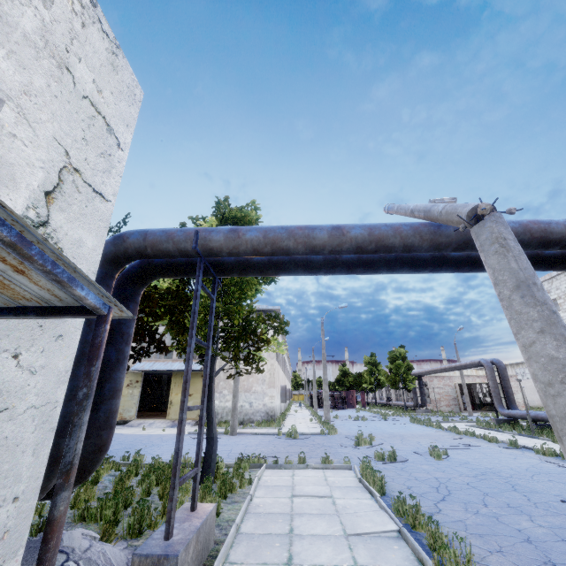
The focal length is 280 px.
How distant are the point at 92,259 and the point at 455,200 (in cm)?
943

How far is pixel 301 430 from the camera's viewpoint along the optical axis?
2053 centimetres

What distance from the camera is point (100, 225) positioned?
4.32 m

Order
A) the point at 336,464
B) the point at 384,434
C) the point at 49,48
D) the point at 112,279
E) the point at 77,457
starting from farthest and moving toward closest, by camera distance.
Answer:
the point at 384,434 > the point at 336,464 > the point at 112,279 > the point at 49,48 > the point at 77,457

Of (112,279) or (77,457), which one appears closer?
(77,457)

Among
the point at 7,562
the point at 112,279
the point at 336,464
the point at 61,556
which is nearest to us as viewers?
the point at 7,562

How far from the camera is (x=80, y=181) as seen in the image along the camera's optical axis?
393cm

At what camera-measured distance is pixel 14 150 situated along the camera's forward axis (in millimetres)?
3008

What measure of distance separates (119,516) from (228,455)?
7009 mm

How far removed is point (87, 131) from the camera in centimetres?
409

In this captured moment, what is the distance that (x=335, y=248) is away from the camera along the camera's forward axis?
5.11 metres

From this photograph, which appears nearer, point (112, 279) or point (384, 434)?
point (112, 279)

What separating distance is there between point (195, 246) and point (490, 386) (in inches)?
1094

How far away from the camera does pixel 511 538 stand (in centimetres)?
508

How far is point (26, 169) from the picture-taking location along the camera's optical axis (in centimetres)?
313

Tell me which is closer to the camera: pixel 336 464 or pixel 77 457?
pixel 77 457

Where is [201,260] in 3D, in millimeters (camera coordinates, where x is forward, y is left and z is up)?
(5223, 1510, 416)

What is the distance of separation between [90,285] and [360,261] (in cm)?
496

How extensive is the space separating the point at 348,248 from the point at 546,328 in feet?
9.56

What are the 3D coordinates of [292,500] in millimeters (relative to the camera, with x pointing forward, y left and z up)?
(6918, -227, -5307)

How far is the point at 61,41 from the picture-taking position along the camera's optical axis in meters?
3.65

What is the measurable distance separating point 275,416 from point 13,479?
77.1 feet

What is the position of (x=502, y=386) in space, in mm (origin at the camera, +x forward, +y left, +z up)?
(23422, -18189, -8527)
